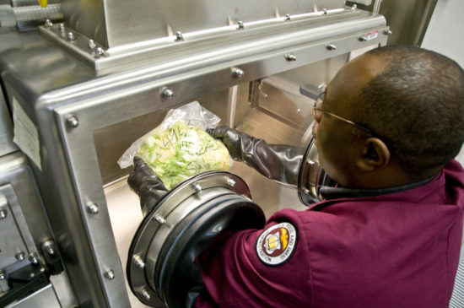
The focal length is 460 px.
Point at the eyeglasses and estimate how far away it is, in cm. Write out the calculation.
Location: (321, 110)
Edge pixels: (314, 105), (373, 134)
Span in the image = √((373 - 314)² + (134 - 105)²) = 66 px
Actual span ≈ 12.4 cm
Distance from the camera = focal length · actual span / span in the image = 460 · 12.4 / 66 = 86.4 cm
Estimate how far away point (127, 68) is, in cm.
76.0
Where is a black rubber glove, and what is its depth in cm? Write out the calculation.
Location: (262, 154)
Edge pixels: (207, 130), (299, 170)
Span in the image = √((299 - 207)² + (170 - 130)²) = 100 px
Actual span ≈ 29.0 cm
Distance from the camera = focal length · actual span / span in the image = 460 · 29.0 / 100 = 133.4 cm
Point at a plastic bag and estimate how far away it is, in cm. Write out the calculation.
Location: (180, 146)
Edge pixels: (117, 162), (221, 142)
Span in the image = √((221 - 117)² + (162 - 142)²) = 106 px
Actual span ≈ 25.7 cm
Distance from the camera = focal length · actual span / span in the image = 460 · 25.7 / 106 = 111.5 cm
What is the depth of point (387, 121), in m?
0.697
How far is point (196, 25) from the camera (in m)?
0.887
